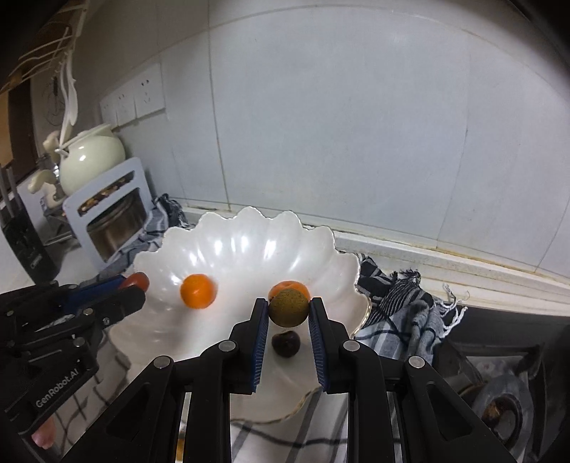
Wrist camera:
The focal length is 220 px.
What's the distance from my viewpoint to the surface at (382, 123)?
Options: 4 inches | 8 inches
8 inches
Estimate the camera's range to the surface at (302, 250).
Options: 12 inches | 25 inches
12 inches
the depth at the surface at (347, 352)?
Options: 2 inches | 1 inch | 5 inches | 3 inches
3 inches
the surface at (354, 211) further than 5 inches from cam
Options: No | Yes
Yes
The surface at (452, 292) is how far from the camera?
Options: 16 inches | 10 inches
10 inches
